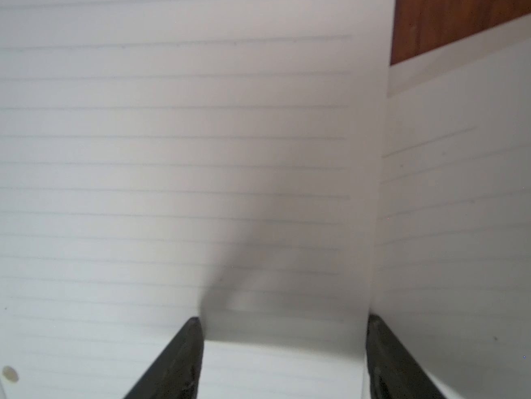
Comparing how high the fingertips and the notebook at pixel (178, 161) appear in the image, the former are lower.
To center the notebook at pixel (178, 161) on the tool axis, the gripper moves 3.4 cm to the left and 5.6 cm up.
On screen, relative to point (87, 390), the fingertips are higher.
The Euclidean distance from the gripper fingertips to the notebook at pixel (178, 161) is 6.7 cm.
